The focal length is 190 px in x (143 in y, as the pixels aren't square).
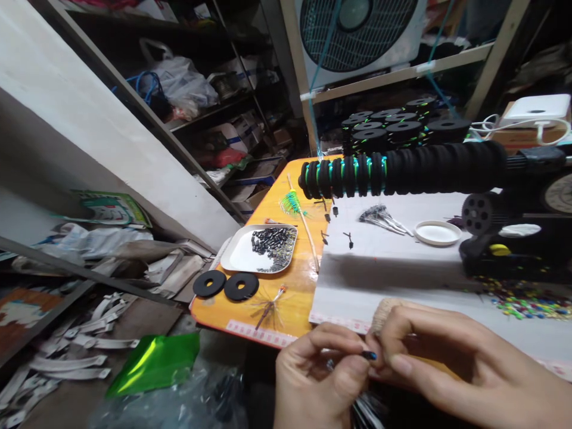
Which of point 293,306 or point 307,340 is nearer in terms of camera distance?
point 307,340

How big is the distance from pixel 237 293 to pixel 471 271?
315 mm

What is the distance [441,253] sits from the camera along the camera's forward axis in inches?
10.66

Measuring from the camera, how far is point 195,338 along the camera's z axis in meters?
0.808

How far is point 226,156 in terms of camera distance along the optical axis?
3.860 feet

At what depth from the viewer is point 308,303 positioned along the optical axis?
26.9 centimetres

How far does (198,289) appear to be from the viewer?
317mm

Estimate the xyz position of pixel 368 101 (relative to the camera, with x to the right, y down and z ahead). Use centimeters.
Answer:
(34.9, -63.9, 81.6)

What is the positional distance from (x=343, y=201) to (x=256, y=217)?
0.205 metres

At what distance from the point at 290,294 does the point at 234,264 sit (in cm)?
13.0

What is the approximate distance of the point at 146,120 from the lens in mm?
693

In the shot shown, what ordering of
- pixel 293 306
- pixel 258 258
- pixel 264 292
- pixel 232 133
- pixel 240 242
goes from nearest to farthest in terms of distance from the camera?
pixel 293 306 → pixel 264 292 → pixel 258 258 → pixel 240 242 → pixel 232 133

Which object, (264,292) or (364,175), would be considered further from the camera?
(264,292)

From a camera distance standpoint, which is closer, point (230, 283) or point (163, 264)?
point (230, 283)

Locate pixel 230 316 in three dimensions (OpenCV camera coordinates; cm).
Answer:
(-8.2, 20.0, 27.8)

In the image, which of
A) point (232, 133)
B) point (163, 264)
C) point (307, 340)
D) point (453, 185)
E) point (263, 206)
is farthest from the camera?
point (232, 133)

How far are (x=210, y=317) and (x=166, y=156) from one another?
787mm

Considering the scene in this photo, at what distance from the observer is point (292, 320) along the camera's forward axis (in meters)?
0.253

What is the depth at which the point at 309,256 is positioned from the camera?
328mm

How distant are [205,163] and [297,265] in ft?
3.555

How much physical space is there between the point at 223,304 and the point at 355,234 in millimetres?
263

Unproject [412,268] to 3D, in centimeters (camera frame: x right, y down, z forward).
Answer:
(16.8, 9.6, 26.1)

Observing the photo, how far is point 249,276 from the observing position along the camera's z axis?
31.5 cm
